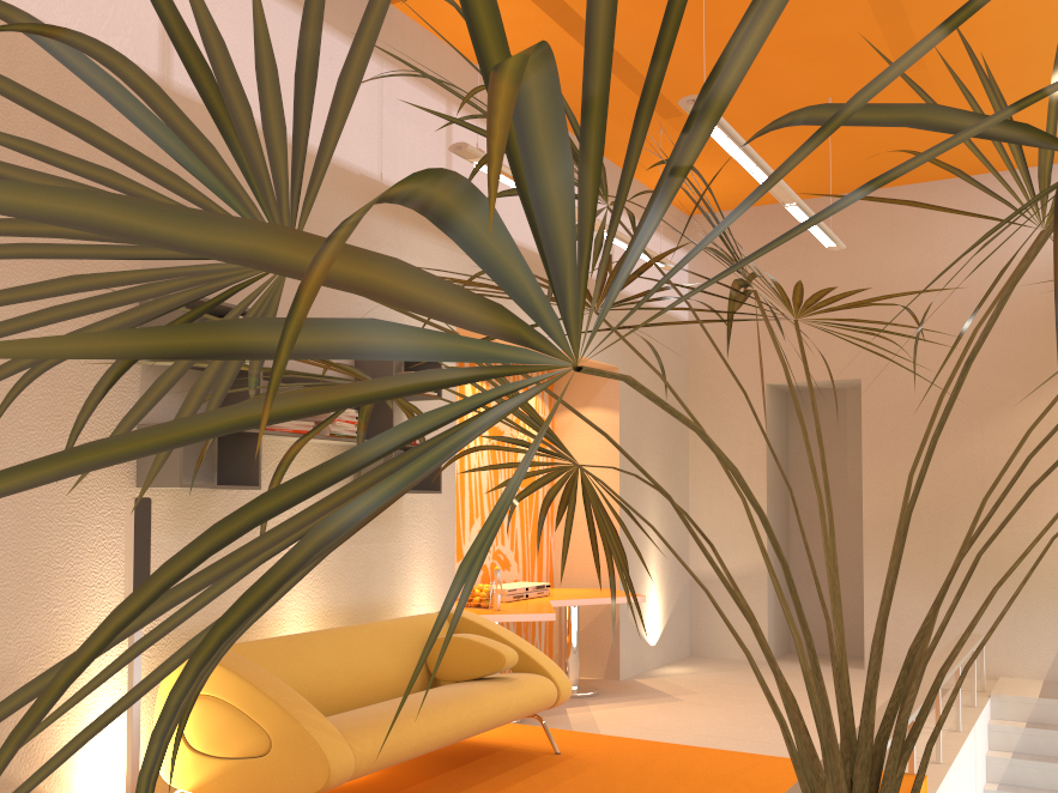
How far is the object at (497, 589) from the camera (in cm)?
691.8
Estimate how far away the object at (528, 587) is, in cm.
795.8
